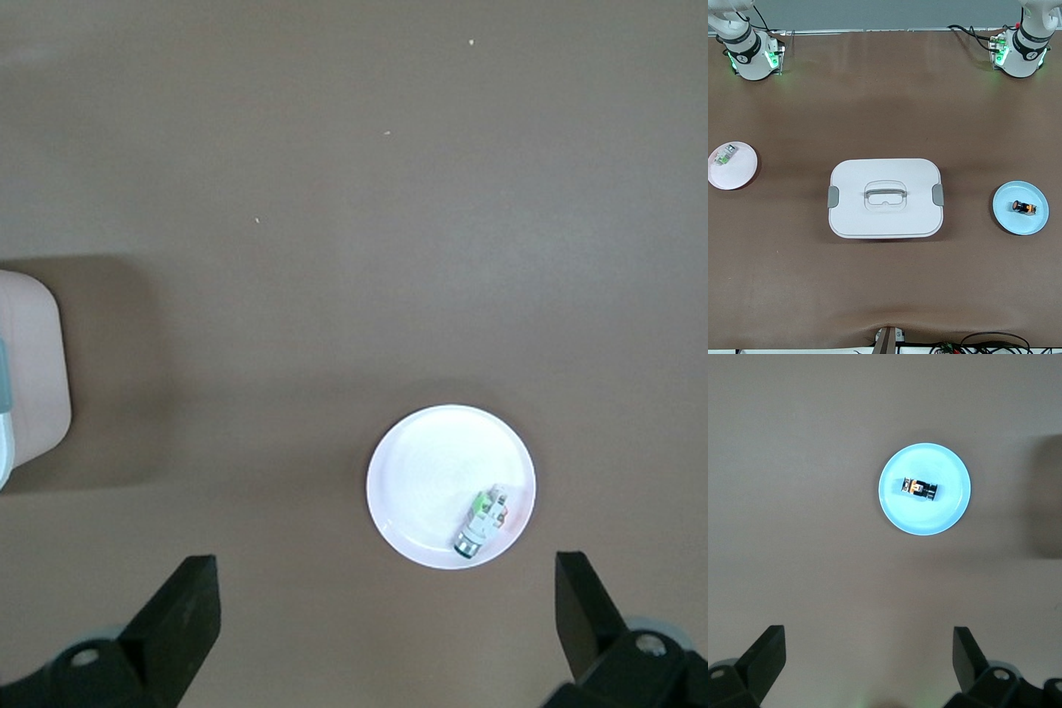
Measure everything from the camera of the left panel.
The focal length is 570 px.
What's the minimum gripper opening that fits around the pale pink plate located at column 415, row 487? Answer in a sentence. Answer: The pale pink plate located at column 415, row 487 is approximately 18.6 centimeters in width.
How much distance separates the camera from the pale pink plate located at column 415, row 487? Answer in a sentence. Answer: From the lens, the pale pink plate located at column 415, row 487 is about 63.2 centimeters away.
